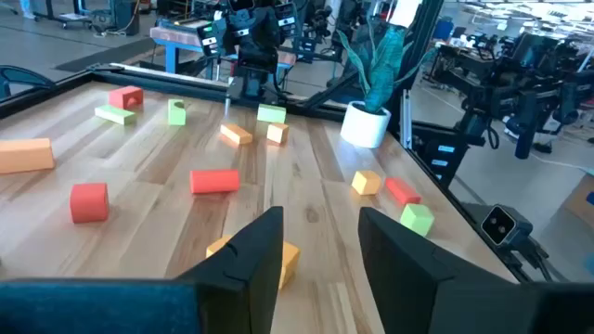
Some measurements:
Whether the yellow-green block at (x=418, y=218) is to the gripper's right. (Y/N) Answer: Y.
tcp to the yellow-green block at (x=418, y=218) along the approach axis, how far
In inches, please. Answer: 10.1in forward.
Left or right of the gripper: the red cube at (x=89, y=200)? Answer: left
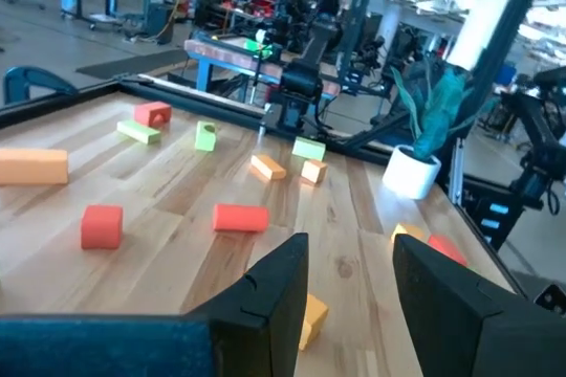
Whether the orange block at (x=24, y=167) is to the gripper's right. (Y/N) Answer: N.
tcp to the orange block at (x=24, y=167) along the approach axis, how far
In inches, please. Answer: 9.8in forward.
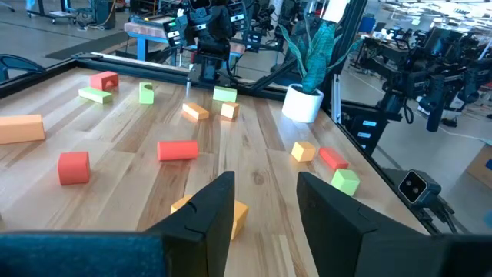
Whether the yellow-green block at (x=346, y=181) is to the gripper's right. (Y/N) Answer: Y.
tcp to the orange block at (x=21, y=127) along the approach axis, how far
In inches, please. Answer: 9.5in forward.
